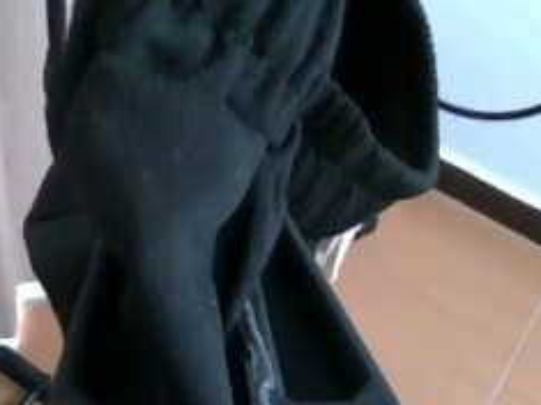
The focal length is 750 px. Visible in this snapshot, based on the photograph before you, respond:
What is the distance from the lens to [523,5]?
5.101 feet

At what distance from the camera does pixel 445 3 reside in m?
1.630

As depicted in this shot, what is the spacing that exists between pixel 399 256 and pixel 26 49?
1008mm

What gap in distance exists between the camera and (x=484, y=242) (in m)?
1.818

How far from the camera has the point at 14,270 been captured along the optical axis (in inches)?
49.77

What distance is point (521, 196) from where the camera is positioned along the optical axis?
1.797m

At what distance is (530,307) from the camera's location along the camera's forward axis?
1713 millimetres

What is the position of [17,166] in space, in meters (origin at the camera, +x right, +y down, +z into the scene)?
(-0.411, -0.059, 1.167)

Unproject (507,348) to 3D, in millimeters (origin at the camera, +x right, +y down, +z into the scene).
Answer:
(469, 297, 1625)

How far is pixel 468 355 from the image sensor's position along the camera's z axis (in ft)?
5.224

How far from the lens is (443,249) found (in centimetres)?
177.8

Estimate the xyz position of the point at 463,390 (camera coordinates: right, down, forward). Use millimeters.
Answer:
(364, 364, 1535)

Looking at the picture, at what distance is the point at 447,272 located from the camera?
1.736m
